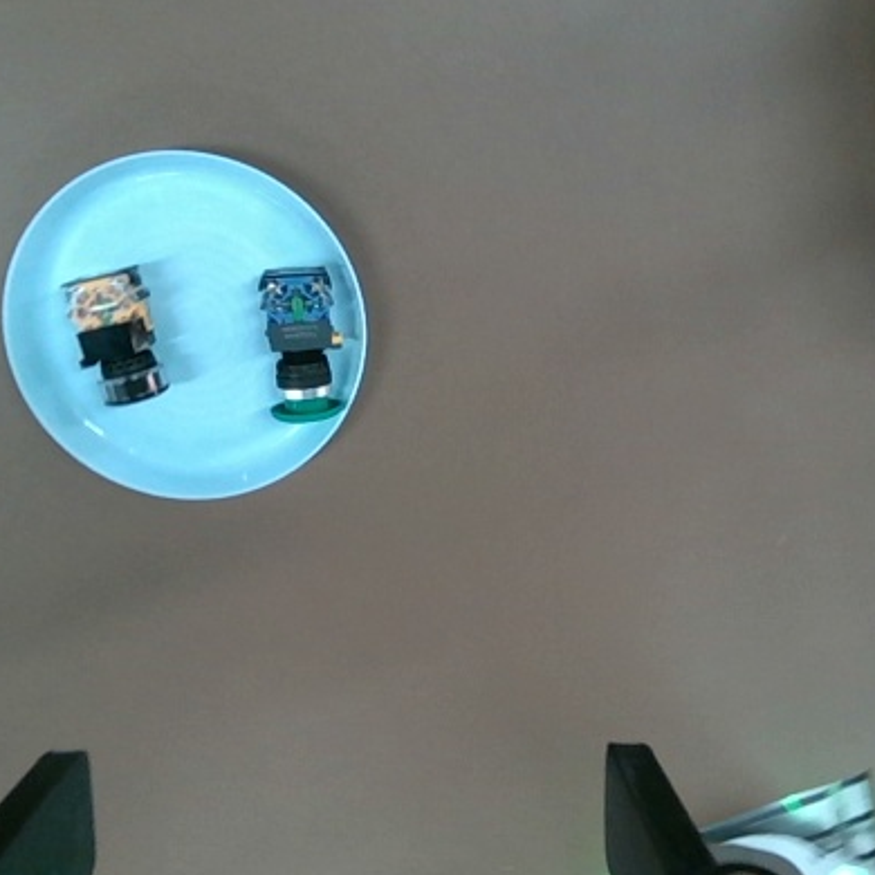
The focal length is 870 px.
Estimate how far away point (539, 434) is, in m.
0.505
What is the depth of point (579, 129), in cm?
44.9
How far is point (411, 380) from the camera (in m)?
0.487
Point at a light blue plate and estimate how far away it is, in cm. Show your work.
Position in the image: (205, 223)
Opposite edges: (108, 477), (259, 174)
Apparent size = √((259 − 108)² + (477 − 174)²) = 339 px
Real size ≈ 18.3 cm
Distance from the camera = focal length × real size / apparent size = 870 × 18.3 / 339 = 47.0 cm
